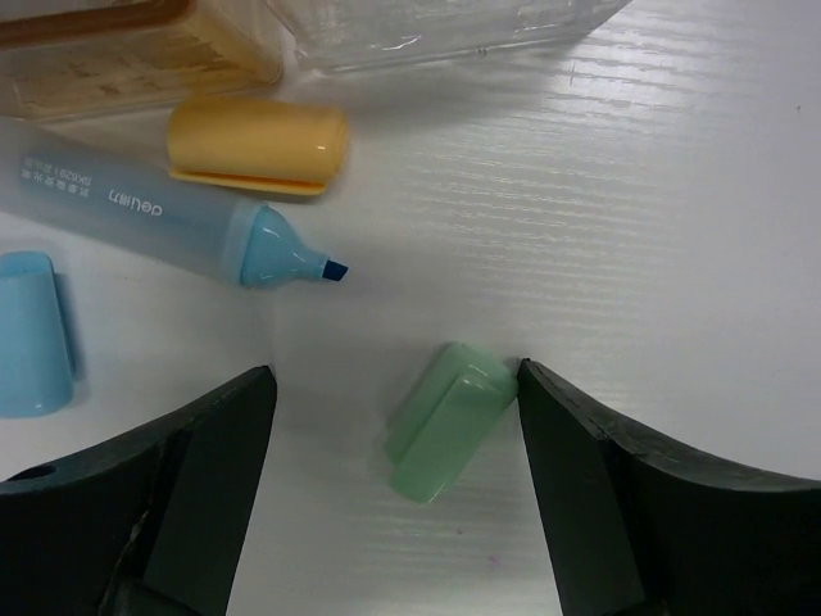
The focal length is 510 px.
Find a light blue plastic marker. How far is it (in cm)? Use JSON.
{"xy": [60, 182], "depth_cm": 12.6}
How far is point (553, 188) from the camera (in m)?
0.13
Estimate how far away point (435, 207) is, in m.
0.14
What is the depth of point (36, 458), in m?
0.16
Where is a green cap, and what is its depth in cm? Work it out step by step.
Location: (466, 390)
Edge pixels: (394, 489), (491, 356)
Size in pixels = √((491 - 394)² + (489 - 356)²) = 165 px
Real size ≈ 4.9 cm
Distance = focal length · real size / size in pixels = 510 · 4.9 / 165 = 15.1 cm
